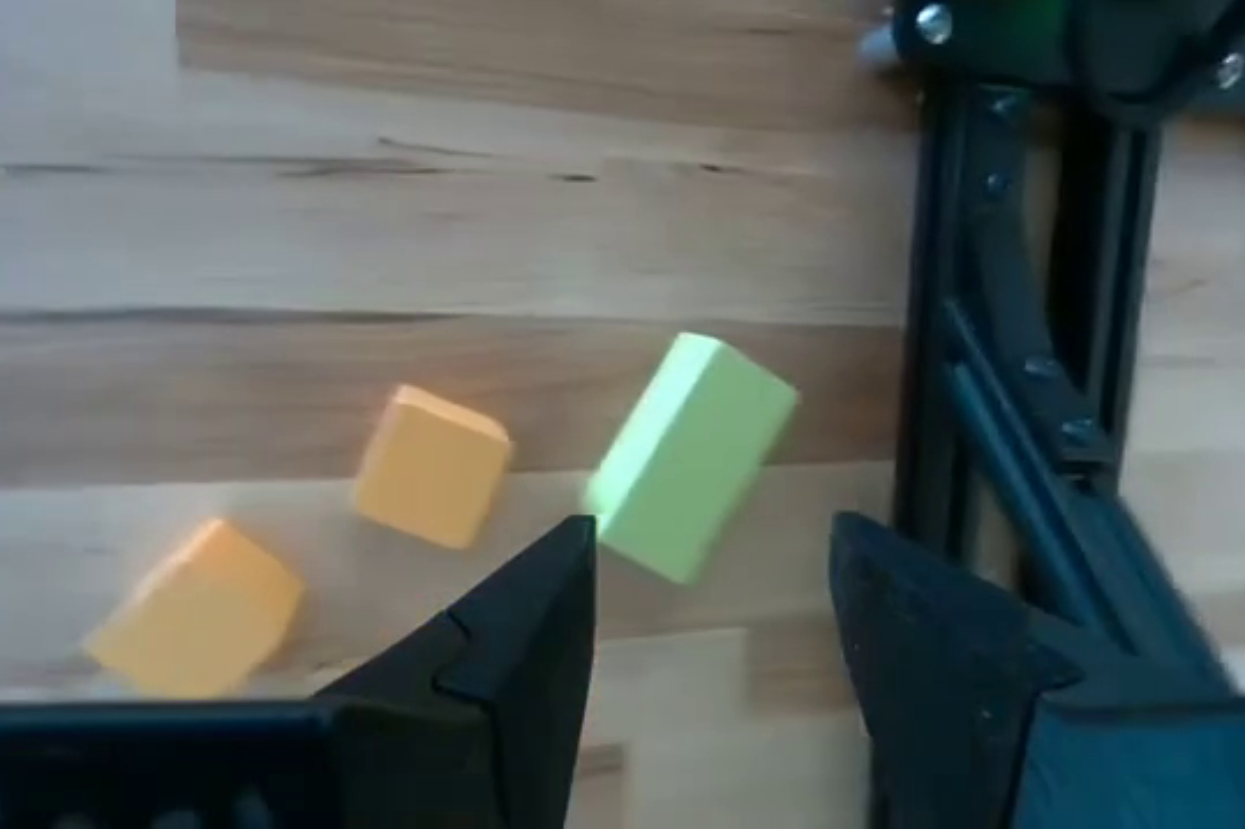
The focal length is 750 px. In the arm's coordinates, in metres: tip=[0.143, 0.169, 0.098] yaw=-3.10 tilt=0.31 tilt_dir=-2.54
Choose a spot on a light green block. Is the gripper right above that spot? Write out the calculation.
Light green block: pixel (707, 421)
Going straight down, the gripper lands at: (589, 406)
Error right in the picture ≈ 0.026 m
Error up in the picture ≈ 0.000 m
Picture right, in the arm's axes = (cos(yaw), sin(yaw)) = (cos(-3.10), sin(-3.10)) = (-0.999, -0.042)
Picture up, in the arm's axes = (-sin(yaw), cos(yaw)) = (0.042, -0.999)
Move = error right × picture right + error up × picture up = 0.026 × (-0.999, -0.042) + 0.000 × (0.042, -0.999) = (-0.026, -0.001) m
Goal = tip + move = (0.143, 0.169) + (-0.026, -0.001) = (0.117, 0.168) m
Length of the move = √((-0.026)² + (-0.001)²) = 0.026 m
Lined up (within 0.02 m)? 0.026 ≥ 0.02, so no
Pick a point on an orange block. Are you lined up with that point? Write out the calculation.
Orange block: pixel (440, 451)
Going straight down, the gripper lands at: (589, 406)
Error right in the picture ≈ -0.042 m
Error up in the picture ≈ -0.004 m
Picture right, in the arm's axes = (cos(yaw), sin(yaw)) = (cos(-3.10), sin(-3.10)) = (-0.999, -0.042)
Picture up, in the arm's axes = (-sin(yaw), cos(yaw)) = (0.042, -0.999)
Move = error right × picture right + error up × picture up = -0.042 × (-0.999, -0.042) + (-0.004) × (0.042, -0.999) = (0.042, 0.006) m
Goal = tip + move = (0.143, 0.169) + (0.042, 0.006) = (0.185, 0.175) m
Length of the move = √(0.042² + 0.006²) = 0.042 m
Lined up (within 0.02 m)? 0.042 ≥ 0.02, so no
